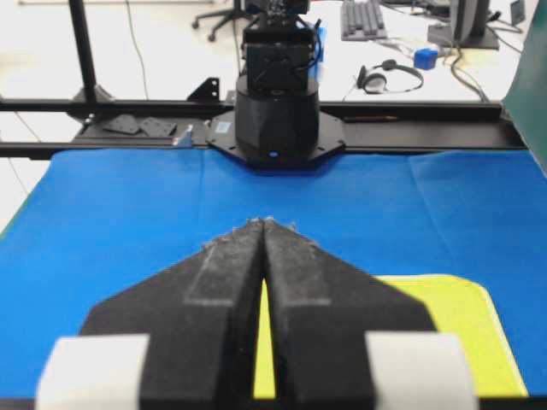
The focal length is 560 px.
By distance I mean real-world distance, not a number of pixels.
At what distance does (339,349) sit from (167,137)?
30.94 inches

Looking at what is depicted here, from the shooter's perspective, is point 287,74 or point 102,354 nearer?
point 102,354

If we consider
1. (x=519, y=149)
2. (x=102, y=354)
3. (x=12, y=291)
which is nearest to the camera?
(x=102, y=354)

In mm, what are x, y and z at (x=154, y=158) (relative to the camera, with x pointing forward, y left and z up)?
(798, 166, 78)

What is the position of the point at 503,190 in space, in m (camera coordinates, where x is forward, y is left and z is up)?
(0.706, -0.297, 0.028)

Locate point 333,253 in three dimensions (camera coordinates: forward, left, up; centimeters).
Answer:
(12.1, -1.4, -0.9)

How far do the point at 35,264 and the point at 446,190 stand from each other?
0.500 metres

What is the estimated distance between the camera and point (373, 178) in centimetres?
74.0

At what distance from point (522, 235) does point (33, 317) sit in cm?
52.5

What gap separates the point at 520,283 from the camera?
0.562m

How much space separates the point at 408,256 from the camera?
60.2 cm

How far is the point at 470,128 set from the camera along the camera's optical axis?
861mm

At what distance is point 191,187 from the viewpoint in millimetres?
725

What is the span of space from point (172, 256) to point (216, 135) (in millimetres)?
704

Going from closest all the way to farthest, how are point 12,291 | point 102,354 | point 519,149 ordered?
point 102,354
point 12,291
point 519,149

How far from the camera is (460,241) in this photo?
623 millimetres

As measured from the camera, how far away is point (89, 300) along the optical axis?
8.6 cm

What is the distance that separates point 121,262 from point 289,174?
26.3cm

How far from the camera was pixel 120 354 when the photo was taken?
3.03 inches

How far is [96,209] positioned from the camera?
68.8 centimetres

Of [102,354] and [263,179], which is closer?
[102,354]

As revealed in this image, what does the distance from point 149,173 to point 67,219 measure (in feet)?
0.438
